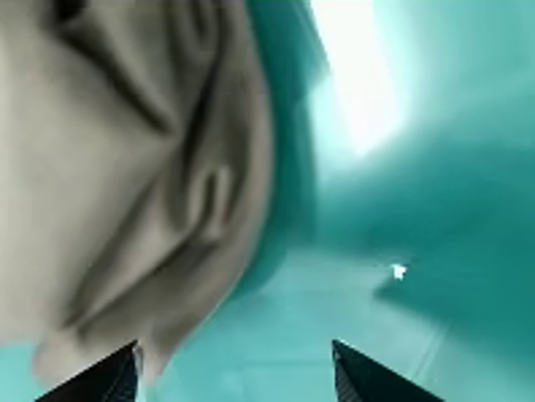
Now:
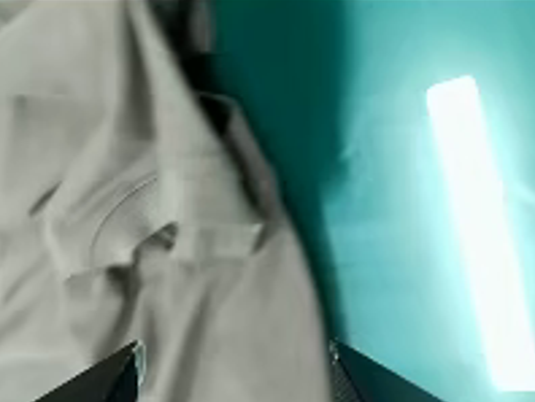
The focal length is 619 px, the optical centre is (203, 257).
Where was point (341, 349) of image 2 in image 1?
on the gripper
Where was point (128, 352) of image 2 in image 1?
on the gripper
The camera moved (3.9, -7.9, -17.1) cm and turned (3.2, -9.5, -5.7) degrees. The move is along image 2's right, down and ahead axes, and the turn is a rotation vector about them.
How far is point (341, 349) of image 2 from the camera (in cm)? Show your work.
Match in image 1: it moves with the camera, so can't triangulate
Depth by eye ≈ 18.6 cm
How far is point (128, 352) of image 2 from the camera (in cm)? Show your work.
Match in image 1: it moves with the camera, so can't triangulate
Depth by eye ≈ 18.6 cm
